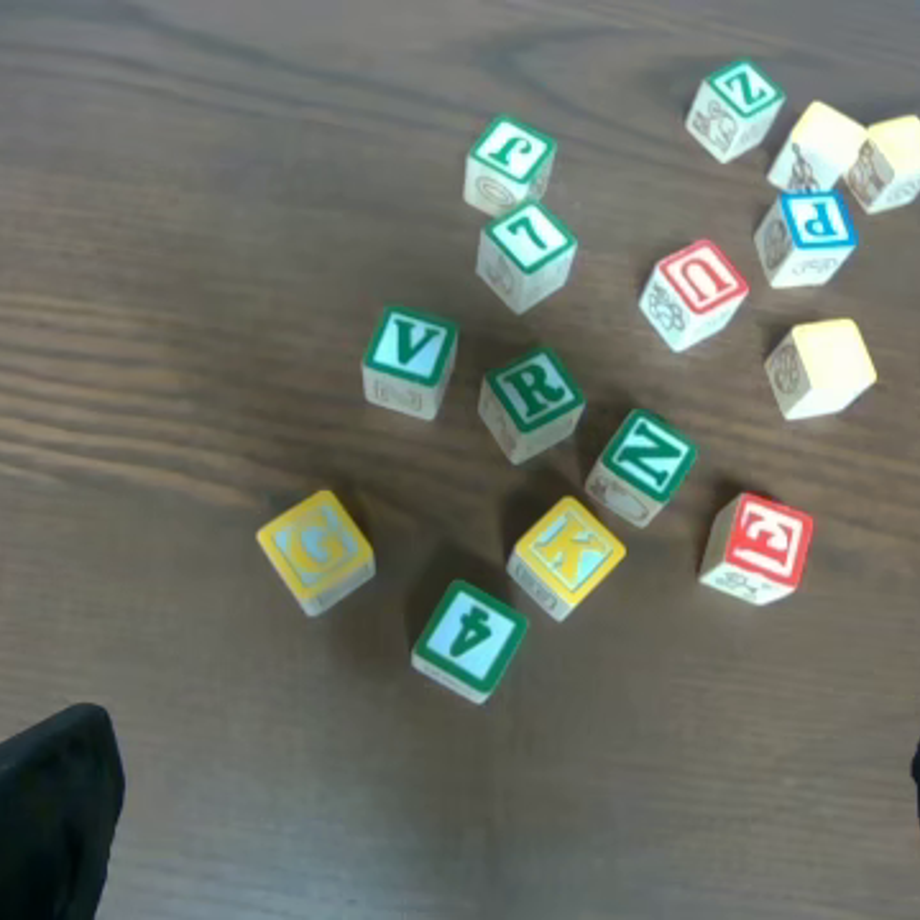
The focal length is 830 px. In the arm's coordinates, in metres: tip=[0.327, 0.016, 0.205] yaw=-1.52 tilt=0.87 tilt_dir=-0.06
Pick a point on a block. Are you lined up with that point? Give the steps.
Block: pixel (315, 545)
Where the gripper would land, going straight down: (427, 796)
Error right in the image ~ -0.043 m
Error up in the image ~ 0.080 m
Image right, in the arm's axes = (cos(yaw), sin(yaw)) = (cos(-1.52), sin(-1.52)) = (0.051, -0.999)
Image up, in the arm's axes = (-sin(yaw), cos(yaw)) = (0.999, 0.051)
Move = error right * image right + error up * image up = -0.043 * (0.051, -0.999) + 0.080 * (0.999, 0.051) = (0.078, 0.047) m
New position = tip + move = (0.327, 0.016) + (0.078, 0.047) = (0.405, 0.063) m
Length of the move = sqrt(0.078**2 + 0.047**2) = 0.091 m
Lined up (within 0.02 m)? 0.091 >= 0.02, so no
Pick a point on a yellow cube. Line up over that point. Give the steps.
Yellow cube: pixel (821, 369)
Where the gripper would land, going straight down: (427, 796)
Error right in the image ~ 0.151 m
Error up in the image ~ 0.163 m
Image right, in the arm's axes = (cos(yaw), sin(yaw)) = (cos(-1.52), sin(-1.52)) = (0.051, -0.999)
Image up, in the arm's axes = (-sin(yaw), cos(yaw)) = (0.999, 0.051)
Move = error right * image right + error up * image up = 0.151 * (0.051, -0.999) + 0.163 * (0.999, 0.051) = (0.171, -0.143) m
New position = tip + move = (0.327, 0.016) + (0.171, -0.143) = (0.498, -0.127) m
Length of the move = sqrt(0.171**2 + (-0.143)**2) = 0.223 m
Lined up before the move (within 0.02 m)? 0.223 >= 0.02, so no
